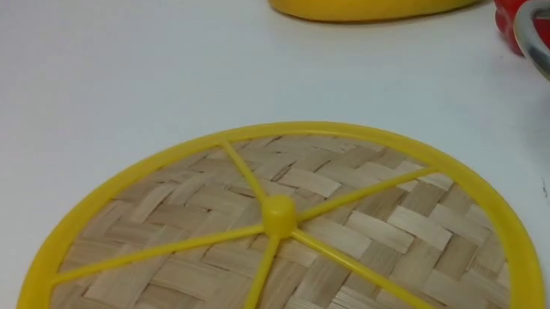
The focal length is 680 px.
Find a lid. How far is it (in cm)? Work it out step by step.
Location: (297, 238)
Opposite edges: (19, 305), (542, 305)
Span in pixels = 542 - 19 = 523 px
Physical span: about 21.3 cm
Depth = focal length * physical span / span in pixels = 680 * 21.3 / 523 = 27.7 cm
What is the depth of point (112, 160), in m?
0.374
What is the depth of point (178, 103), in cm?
41.5
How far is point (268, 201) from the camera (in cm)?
28.5
